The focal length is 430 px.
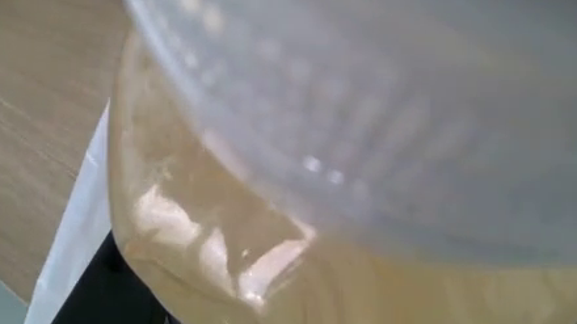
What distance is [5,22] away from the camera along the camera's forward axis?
1.474 ft

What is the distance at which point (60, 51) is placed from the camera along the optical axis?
41.3 centimetres

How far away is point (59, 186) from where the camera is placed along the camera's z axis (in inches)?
14.10

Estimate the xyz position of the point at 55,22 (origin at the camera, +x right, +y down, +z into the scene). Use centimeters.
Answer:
(-24.0, -14.4, 42.8)

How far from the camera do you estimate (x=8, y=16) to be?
45.2cm

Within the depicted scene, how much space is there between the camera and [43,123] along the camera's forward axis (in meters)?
0.387

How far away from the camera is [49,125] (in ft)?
1.263

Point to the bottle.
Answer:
(374, 192)

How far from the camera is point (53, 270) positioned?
223mm

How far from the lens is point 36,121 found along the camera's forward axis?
15.39 inches
